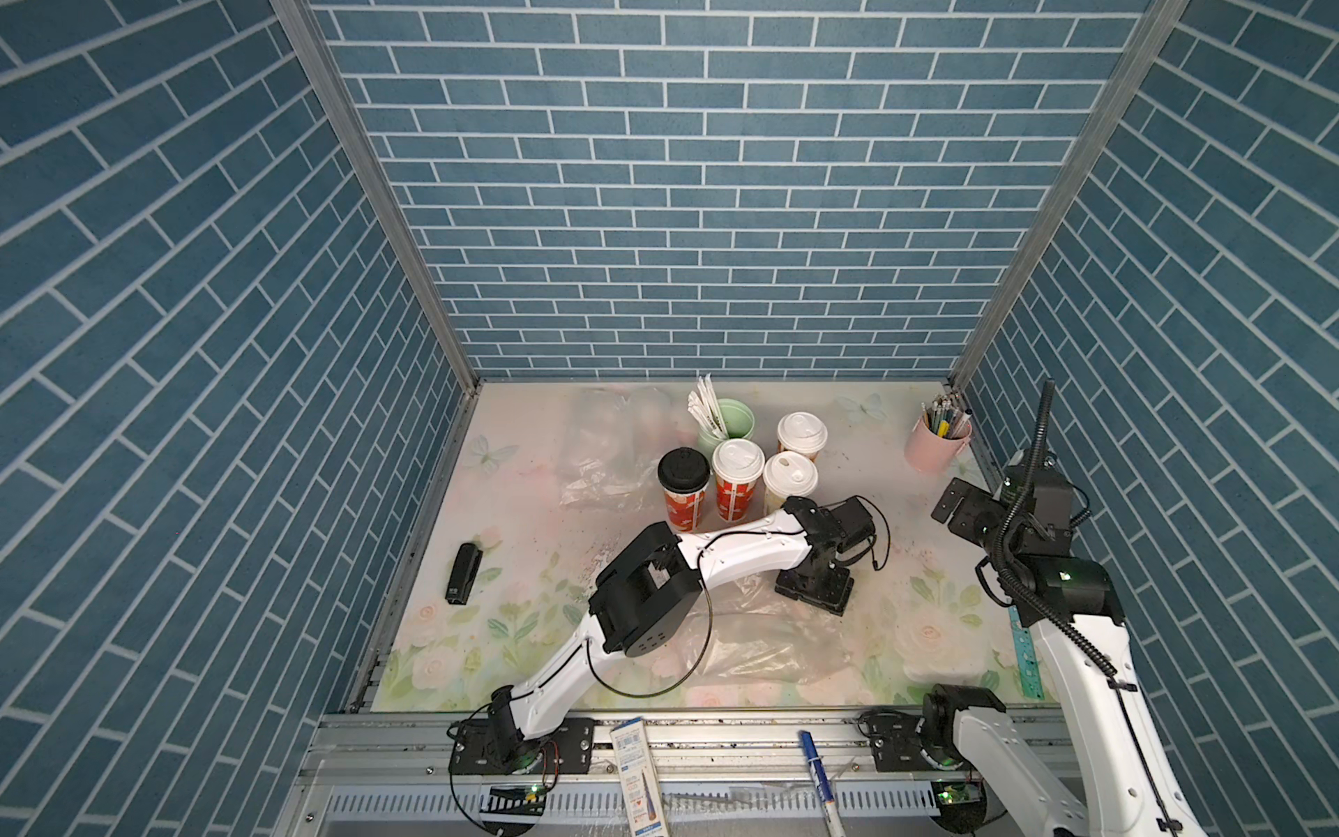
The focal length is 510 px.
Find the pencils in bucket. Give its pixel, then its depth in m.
(949, 416), 0.966 m
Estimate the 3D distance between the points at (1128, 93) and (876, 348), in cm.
58.1
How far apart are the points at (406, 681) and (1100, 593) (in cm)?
93.4
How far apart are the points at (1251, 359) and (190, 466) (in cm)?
123.3
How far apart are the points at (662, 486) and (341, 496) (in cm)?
51.2
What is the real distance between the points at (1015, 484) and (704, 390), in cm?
53.3
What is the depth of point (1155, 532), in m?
0.745
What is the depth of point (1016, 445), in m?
1.063
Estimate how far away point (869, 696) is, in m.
0.800
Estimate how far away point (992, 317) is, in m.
1.116
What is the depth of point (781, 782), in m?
0.727
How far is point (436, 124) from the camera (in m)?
0.832
